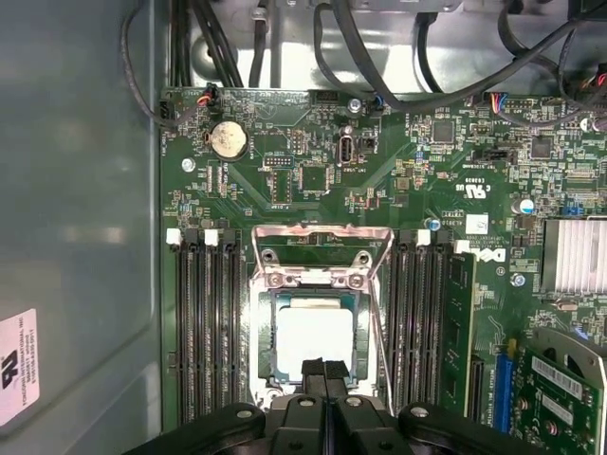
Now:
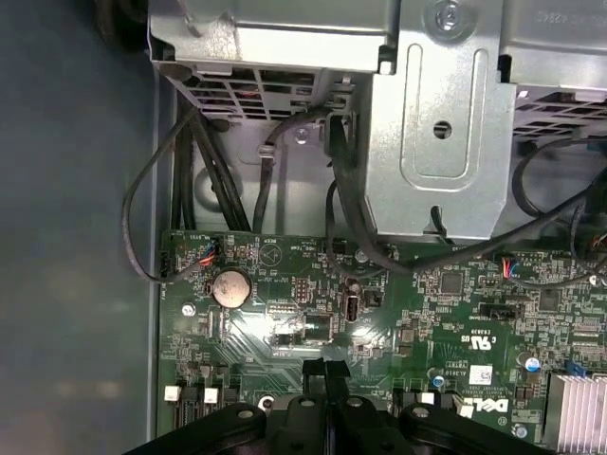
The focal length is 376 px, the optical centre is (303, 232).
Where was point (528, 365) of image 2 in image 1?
[523, 207]
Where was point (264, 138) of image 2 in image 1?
[256, 2]
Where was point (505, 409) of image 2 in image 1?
[502, 259]
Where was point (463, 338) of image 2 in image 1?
[458, 187]
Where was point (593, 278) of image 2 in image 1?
[584, 123]
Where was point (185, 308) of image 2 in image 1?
[185, 163]
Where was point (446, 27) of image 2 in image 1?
out of view
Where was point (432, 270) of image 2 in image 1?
[424, 118]
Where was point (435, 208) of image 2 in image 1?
out of view
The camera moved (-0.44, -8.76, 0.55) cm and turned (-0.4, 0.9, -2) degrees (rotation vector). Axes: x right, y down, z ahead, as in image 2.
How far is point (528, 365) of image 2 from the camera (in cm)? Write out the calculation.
In image 1: (523, 207)
Lens distortion: small
Corrected for the turn = (523, 207) rotated by (0.4, -0.9, 2) degrees = (516, 212)
Parallax in y = 212 − 365 = -153 px
Pixels from centre = 212 − 232 = -20 px
Depth = (focal length × move down − pixels from centre × move ahead) ÷ parallax = (376 × (-8.76) − (-20) × 0.55) ÷ (-153) = (-3293.76 − (-11)) ÷ (-153) = -3282.76 ÷ (-153) = 21.5 cm
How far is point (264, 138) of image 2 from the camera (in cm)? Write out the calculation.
In image 1: (256, 2)
Lens distortion: small
Corrected for the turn = (256, 2) rotated by (0.4, -0.9, 2) degrees = (258, -4)
Parallax in y = -4 − 138 = -142 px
Pixels from centre = -4 − 232 = -236 px
Depth = (focal length × move down − pixels from centre × move ahead) ÷ parallax = (376 × (-8.76) − (-236) × 0.55) ÷ (-142) = (-3293.76 − (-129.8)) ÷ (-142) = -3163.96 ÷ (-142) = 22.3 cm
